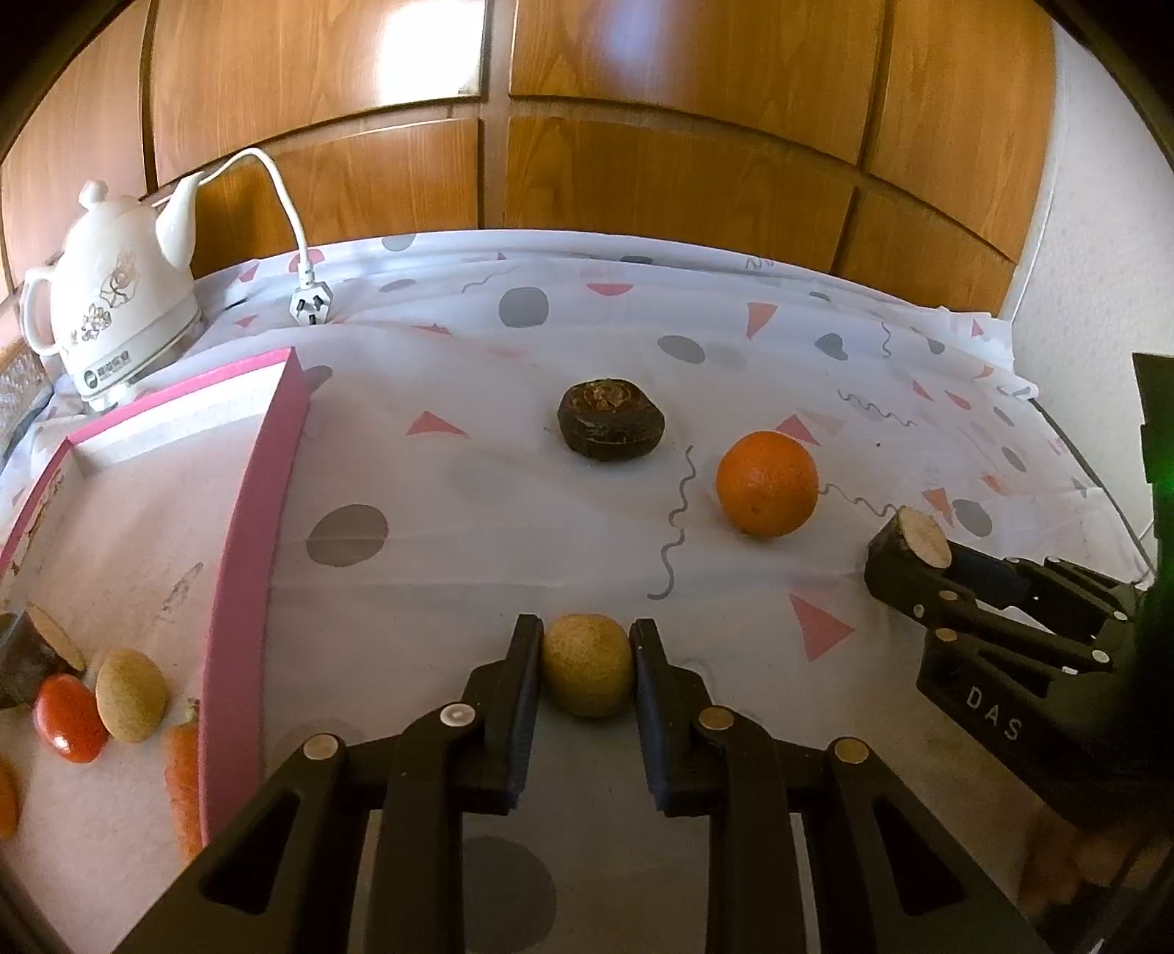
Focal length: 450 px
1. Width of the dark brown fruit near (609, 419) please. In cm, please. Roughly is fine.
About 4cm across.
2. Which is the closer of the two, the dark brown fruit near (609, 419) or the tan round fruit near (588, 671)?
The tan round fruit sits closer.
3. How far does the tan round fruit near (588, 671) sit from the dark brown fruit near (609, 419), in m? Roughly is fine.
My estimate is 0.10m.
